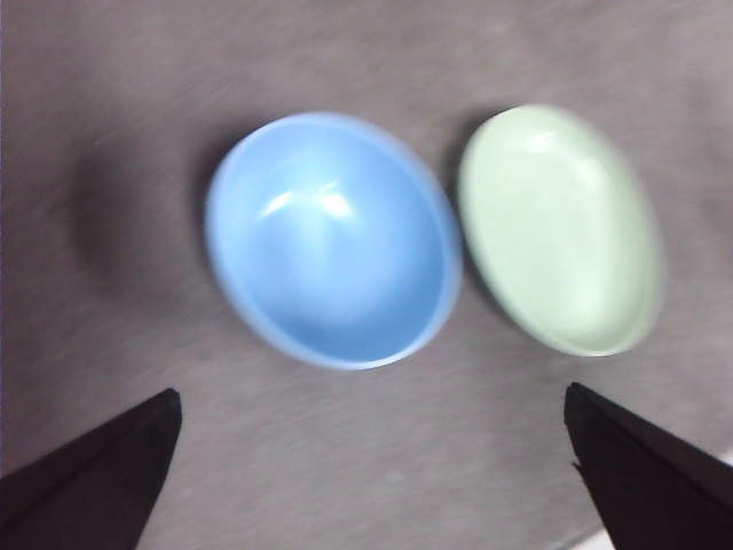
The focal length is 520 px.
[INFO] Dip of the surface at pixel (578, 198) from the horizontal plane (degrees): 7
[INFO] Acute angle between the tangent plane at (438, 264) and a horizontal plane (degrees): 60
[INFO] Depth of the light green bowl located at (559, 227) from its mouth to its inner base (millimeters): 18
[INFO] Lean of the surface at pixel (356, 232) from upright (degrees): 72
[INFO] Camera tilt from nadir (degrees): 31
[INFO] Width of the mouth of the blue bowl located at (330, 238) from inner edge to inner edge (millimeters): 133
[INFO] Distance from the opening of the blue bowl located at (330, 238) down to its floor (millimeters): 47
